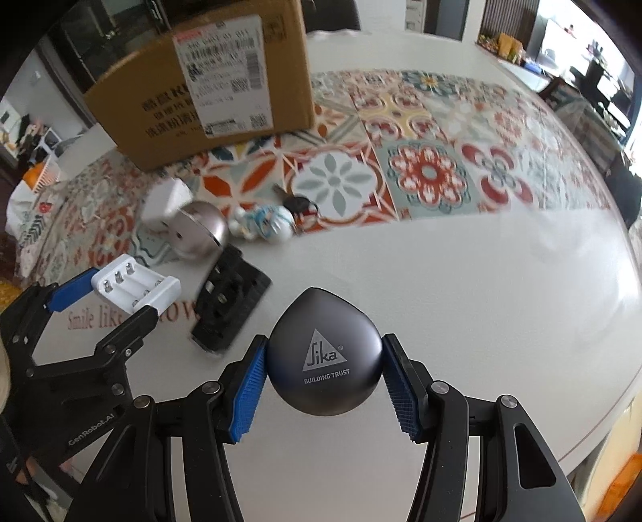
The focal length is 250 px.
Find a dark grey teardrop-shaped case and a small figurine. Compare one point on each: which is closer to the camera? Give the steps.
Dark grey teardrop-shaped case: at (324, 348), depth ≈ 9.9 cm
Small figurine: at (271, 221), depth ≈ 16.8 cm
Depths: 9.9 < 16.8
Answer: dark grey teardrop-shaped case
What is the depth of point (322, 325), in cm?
10.3
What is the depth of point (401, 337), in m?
0.162
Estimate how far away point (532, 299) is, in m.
0.158
